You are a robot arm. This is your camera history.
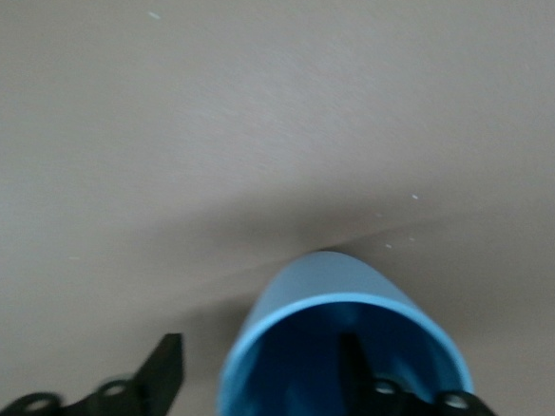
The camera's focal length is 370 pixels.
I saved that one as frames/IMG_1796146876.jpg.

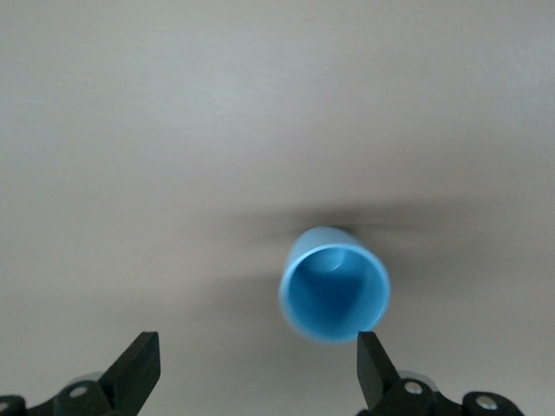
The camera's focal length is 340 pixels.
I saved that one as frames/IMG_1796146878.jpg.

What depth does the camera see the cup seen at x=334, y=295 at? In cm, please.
30.6 cm
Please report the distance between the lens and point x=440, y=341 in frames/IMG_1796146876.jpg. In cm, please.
12.7 cm
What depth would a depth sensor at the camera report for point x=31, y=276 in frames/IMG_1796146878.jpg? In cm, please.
35.3 cm
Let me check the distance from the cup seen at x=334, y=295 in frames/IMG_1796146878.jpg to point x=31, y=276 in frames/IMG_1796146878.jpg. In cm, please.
31.7 cm
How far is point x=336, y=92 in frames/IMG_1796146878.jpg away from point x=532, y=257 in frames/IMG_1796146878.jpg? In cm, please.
25.9 cm
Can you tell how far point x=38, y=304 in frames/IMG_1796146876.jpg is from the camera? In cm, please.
22.5 cm
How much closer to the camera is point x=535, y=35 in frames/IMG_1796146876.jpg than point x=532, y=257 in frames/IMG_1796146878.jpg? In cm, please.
14.5 cm
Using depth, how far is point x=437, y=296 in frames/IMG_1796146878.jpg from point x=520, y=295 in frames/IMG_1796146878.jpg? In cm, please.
8.7 cm
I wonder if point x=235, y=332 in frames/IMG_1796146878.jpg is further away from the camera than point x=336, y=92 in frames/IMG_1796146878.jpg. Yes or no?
yes
